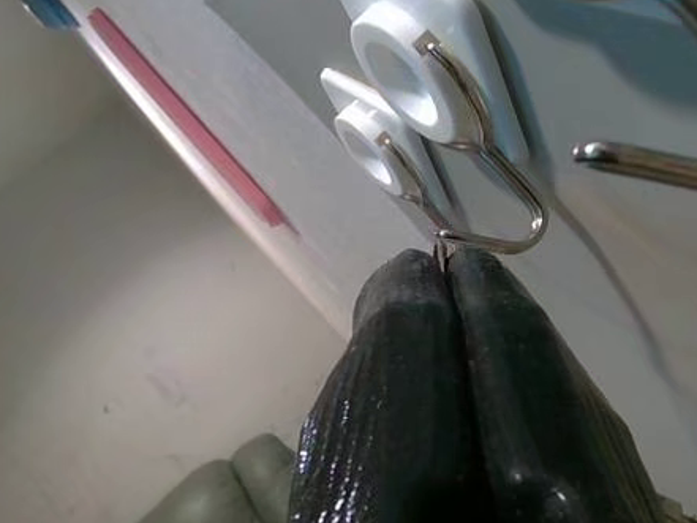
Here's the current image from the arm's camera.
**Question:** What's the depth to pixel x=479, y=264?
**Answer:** about 85 millimeters

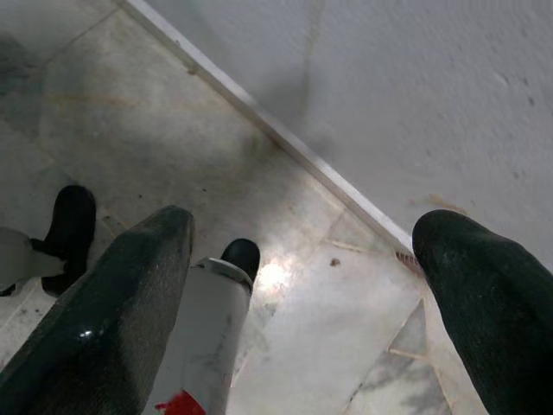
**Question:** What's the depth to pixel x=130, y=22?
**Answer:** about 627 millimeters

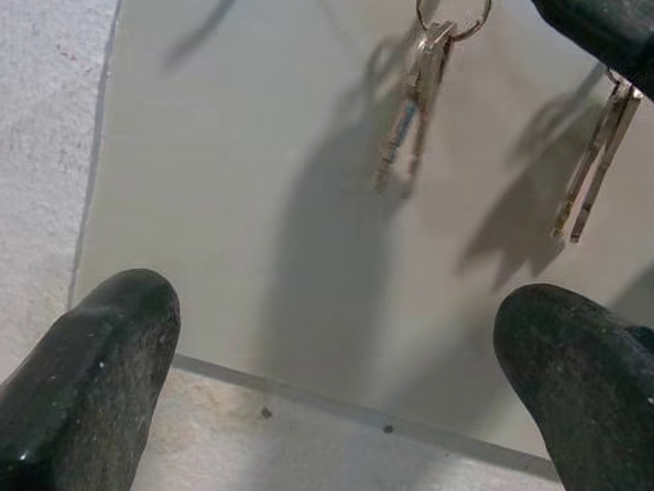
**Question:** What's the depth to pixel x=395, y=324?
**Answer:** about 213 millimeters

